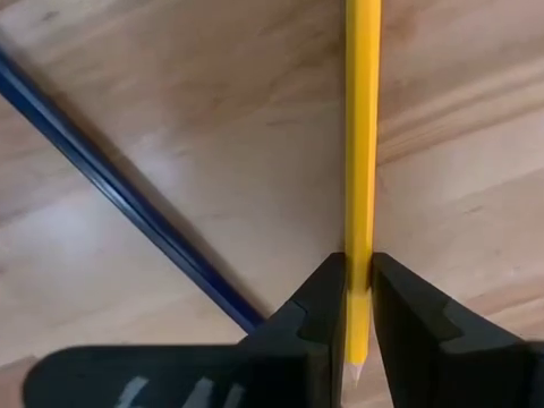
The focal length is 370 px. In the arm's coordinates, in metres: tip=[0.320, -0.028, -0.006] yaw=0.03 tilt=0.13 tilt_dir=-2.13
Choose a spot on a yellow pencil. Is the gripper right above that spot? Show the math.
Yellow pencil: at (362, 113)
Where the gripper would land: (362, 259)
Gap right in the picture ≈ -0.002 m
Gap up in the picture ≈ 0.045 m
Picture right, in the arm's axes = (cos(yaw), sin(yaw)) = (cos(0.03), sin(0.03)) = (1.000, 0.030)
Picture up, in the arm's axes = (-sin(yaw), cos(yaw)) = (-0.030, 1.000)
Move = gap right × picture right + gap up × picture up = -0.002 × (1.000, 0.030) + 0.045 × (-0.030, 1.000) = (-0.003, 0.045) m
Target = tip + move = (0.320, -0.028) + (-0.003, 0.045) = (0.317, 0.017) m
Length of the move = √((-0.003)² + 0.045²) = 0.045 m
Lined up (within 0.02 m)? 0.045 ≥ 0.02, so no
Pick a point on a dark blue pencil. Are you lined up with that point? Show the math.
Dark blue pencil: at (105, 180)
Where the gripper would land: (362, 259)
Gap right in the picture ≈ -0.070 m
Gap up in the picture ≈ 0.026 m
Picture right, in the arm's axes = (cos(yaw), sin(yaw)) = (cos(0.03), sin(0.03)) = (1.000, 0.030)
Picture up, in the arm's axes = (-sin(yaw), cos(yaw)) = (-0.030, 1.000)
Move = gap right × picture right + gap up × picture up = -0.070 × (1.000, 0.030) + 0.026 × (-0.030, 1.000) = (-0.071, 0.024) m
Target = tip + move = (0.320, -0.028) + (-0.071, 0.024) = (0.249, -0.004) m
Length of the move = √((-0.071)² + 0.024²) = 0.075 m
Lined up (within 0.02 m)? 0.075 ≥ 0.02, so no
